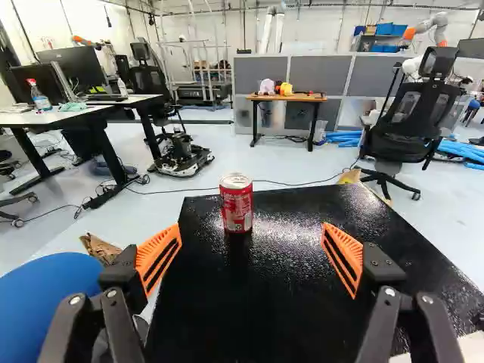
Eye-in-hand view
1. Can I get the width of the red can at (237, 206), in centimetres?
5.3 centimetres.
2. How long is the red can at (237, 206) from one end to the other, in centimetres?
11.4 centimetres.
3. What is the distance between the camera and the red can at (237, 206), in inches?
12.2 inches.
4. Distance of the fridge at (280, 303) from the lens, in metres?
0.247 metres.
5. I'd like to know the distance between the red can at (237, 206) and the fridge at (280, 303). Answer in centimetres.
15.6 centimetres.
